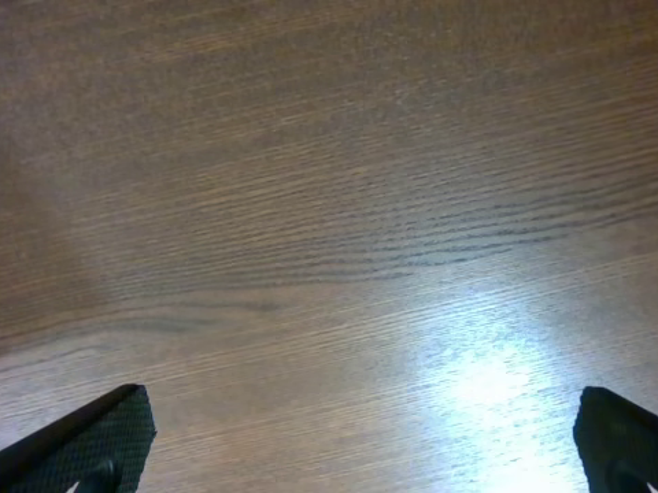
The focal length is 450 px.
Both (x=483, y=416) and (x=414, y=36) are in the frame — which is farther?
(x=483, y=416)

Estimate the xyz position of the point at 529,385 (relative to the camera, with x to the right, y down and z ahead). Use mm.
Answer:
(123, 85, 264)

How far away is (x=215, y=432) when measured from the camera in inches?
10.71

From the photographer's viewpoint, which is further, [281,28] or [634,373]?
[634,373]

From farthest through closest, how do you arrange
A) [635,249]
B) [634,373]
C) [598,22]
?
[634,373] → [635,249] → [598,22]

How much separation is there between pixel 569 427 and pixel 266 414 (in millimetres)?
192

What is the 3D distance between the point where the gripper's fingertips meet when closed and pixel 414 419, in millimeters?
196

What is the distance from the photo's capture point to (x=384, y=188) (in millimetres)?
226

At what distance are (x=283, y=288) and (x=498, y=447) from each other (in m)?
0.175

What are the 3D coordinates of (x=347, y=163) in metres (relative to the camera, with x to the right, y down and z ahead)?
(0.010, -0.041, 0.222)

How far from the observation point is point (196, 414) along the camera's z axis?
26.8 centimetres

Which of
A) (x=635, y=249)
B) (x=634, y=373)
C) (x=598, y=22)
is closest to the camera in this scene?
(x=598, y=22)

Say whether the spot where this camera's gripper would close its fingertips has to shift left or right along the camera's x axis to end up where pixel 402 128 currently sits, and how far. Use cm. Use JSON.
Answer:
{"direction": "right", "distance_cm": 3.0}

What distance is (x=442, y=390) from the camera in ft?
0.868

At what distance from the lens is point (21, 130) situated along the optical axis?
8.53 inches

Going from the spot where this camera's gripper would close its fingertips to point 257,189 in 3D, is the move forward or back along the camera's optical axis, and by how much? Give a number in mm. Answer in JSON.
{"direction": "forward", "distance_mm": 131}

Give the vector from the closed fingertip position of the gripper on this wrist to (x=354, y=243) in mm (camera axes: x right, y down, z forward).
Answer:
(7, -36, 140)

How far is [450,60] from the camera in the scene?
206mm

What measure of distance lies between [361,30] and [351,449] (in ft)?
0.783

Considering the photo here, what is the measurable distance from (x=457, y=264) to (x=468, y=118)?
0.077m

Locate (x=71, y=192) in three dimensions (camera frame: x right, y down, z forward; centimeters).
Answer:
(-12.6, -2.7, 22.6)

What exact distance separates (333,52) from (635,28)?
0.146 metres

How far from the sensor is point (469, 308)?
0.248m

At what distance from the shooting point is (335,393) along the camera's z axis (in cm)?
26.4

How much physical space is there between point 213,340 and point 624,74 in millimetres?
255

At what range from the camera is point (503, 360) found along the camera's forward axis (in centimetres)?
25.9

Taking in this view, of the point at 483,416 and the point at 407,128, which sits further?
the point at 483,416
